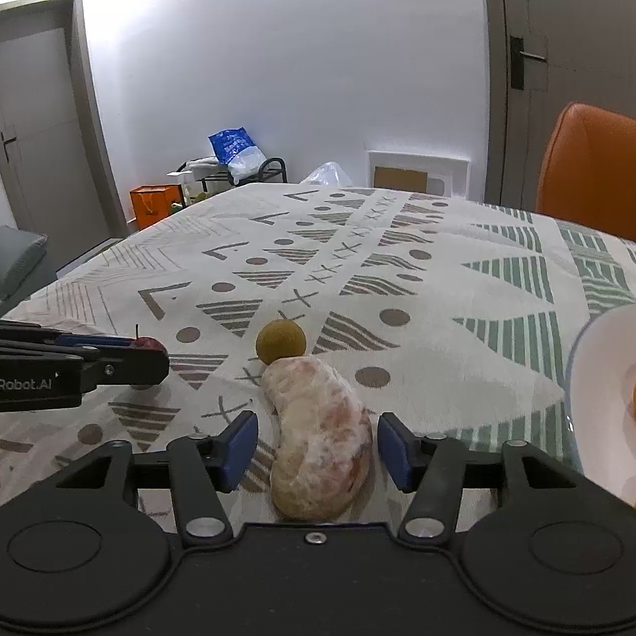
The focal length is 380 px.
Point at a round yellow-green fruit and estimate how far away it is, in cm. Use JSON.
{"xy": [281, 342], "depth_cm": 19.9}
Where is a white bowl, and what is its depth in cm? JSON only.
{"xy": [576, 361], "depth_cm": 13.8}
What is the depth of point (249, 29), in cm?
142.0
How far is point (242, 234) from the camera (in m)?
0.370
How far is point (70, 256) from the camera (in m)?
2.280
